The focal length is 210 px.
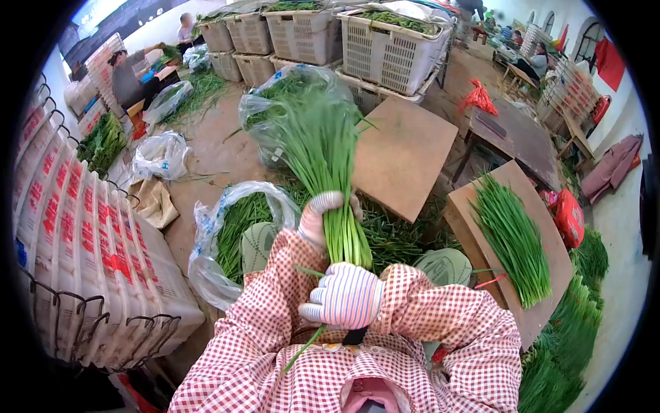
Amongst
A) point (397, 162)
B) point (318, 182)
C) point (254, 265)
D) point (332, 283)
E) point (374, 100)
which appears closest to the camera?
point (332, 283)

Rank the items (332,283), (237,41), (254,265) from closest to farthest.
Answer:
(332,283), (254,265), (237,41)

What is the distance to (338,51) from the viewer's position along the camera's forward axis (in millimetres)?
991

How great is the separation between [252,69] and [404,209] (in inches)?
60.00

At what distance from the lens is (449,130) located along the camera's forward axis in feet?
2.657

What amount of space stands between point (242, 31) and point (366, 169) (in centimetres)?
145.1

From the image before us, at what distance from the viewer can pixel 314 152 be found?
0.349 metres

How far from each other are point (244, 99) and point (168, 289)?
34.77 inches

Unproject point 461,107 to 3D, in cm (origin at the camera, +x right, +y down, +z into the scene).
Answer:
(110.5, -87.4, 146.4)

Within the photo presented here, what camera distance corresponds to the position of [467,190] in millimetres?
573

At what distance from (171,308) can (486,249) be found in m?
1.038

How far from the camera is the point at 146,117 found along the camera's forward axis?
1.516 m

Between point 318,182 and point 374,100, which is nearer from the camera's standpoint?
point 318,182

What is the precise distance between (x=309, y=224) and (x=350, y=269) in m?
0.096

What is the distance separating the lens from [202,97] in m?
1.584

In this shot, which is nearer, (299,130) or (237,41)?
(299,130)

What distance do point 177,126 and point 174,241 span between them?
3.799ft

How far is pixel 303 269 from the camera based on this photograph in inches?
12.54

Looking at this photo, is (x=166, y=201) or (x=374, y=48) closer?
(x=374, y=48)

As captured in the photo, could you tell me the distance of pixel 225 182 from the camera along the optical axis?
1.110m

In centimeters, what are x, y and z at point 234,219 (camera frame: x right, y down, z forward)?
(-44.8, 5.3, 85.8)

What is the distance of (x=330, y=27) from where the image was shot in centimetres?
84.0

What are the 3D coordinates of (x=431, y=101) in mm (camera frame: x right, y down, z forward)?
(766, -851, 1410)
